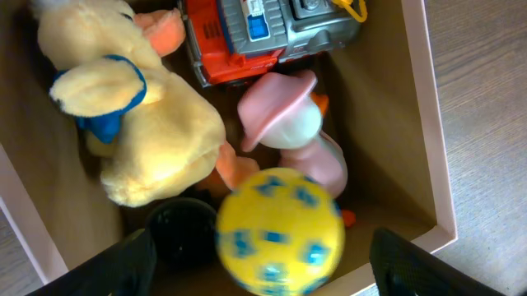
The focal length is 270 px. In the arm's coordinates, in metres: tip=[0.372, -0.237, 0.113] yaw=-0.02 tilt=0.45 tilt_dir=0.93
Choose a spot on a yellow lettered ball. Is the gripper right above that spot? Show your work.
Yellow lettered ball: pixel (281, 226)
Where the gripper would land: (252, 226)
Error right in the image: about 0.011 m
Error up in the image: about 0.000 m
Image right, in the arm's axes = (cos(yaw), sin(yaw)) = (cos(-0.02), sin(-0.02)) = (1.000, -0.020)
Image up, in the arm's axes = (-sin(yaw), cos(yaw)) = (0.020, 1.000)
Move = error right * image right + error up * image up = 0.011 * (1.000, -0.020) + 0.000 * (0.020, 1.000) = (0.011, 0.000) m
Target = tip + move = (0.372, -0.237) + (0.011, 0.000) = (0.383, -0.237) m
Distance to move = sqrt(0.011^2 + 0.000^2) = 0.011 m
Lined up (within 0.02 m)? 0.011 < 0.02, so yes
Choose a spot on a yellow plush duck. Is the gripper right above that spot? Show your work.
Yellow plush duck: pixel (128, 99)
Where the gripper would land: (252, 226)
Error right in the image: about -0.049 m
Error up in the image: about 0.052 m
Image right, in the arm's axes = (cos(yaw), sin(yaw)) = (cos(-0.02), sin(-0.02)) = (1.000, -0.020)
Image up, in the arm's axes = (-sin(yaw), cos(yaw)) = (0.020, 1.000)
Move = error right * image right + error up * image up = -0.049 * (1.000, -0.020) + 0.052 * (0.020, 1.000) = (-0.048, 0.053) m
Target = tip + move = (0.372, -0.237) + (-0.048, 0.053) = (0.324, -0.184) m
Distance to move = sqrt((-0.048)^2 + 0.053^2) = 0.072 m
Lined up (within 0.02 m)? 0.072 >= 0.02, so no
